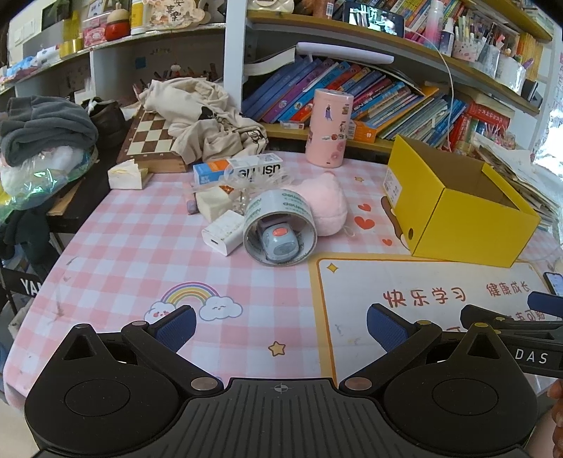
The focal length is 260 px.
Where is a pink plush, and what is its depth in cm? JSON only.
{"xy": [323, 193], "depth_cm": 32.4}
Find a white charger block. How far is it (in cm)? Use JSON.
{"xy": [223, 234], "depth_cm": 31.4}
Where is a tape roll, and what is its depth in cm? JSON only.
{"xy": [274, 202], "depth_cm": 27.8}
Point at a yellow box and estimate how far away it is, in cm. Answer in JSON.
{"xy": [456, 210], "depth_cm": 29.5}
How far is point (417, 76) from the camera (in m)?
0.608
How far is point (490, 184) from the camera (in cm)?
42.0
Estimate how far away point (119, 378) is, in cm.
5.4
